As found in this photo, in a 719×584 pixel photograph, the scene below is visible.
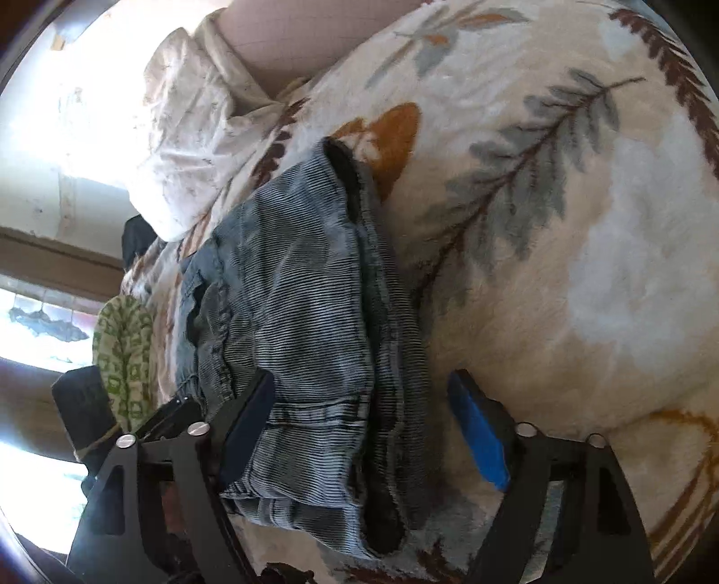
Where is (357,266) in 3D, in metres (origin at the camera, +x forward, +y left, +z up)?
(0.115, 0.000, 0.014)

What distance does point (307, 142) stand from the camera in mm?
230

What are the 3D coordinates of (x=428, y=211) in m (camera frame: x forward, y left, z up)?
(0.135, -0.036, 0.046)

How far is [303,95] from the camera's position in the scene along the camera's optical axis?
0.286m

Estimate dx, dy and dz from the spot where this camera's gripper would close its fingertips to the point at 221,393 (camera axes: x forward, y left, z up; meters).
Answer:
(0.012, 0.082, -0.019)

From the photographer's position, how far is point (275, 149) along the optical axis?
0.269m

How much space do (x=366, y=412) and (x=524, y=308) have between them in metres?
0.074

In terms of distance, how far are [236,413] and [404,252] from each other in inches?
4.27

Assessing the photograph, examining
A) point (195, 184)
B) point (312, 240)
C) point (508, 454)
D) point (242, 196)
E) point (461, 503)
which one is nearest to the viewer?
point (508, 454)

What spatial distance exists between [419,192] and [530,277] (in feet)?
0.250

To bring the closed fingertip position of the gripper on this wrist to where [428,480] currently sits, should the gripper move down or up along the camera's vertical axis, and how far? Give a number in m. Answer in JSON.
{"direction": "down", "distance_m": 0.046}

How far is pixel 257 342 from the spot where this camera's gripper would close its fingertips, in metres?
0.054

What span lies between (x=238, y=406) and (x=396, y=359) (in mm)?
61

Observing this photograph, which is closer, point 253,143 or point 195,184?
point 253,143

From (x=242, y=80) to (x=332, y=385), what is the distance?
412 millimetres

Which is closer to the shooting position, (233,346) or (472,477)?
(472,477)

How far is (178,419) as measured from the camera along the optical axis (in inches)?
5.94

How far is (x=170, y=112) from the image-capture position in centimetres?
27.8

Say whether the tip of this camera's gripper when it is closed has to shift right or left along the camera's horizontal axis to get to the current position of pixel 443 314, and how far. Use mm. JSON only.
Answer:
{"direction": "right", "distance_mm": 37}

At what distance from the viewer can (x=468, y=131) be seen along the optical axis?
0.404 feet

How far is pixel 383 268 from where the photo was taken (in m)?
0.117

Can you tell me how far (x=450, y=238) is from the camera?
0.124 m

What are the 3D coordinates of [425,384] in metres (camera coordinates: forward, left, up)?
(0.107, -0.027, -0.035)

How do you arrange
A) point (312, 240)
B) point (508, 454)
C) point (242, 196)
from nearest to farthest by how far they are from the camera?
point (508, 454)
point (312, 240)
point (242, 196)

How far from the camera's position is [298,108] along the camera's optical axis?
0.887ft

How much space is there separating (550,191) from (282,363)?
142 mm

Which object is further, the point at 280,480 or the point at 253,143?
the point at 253,143
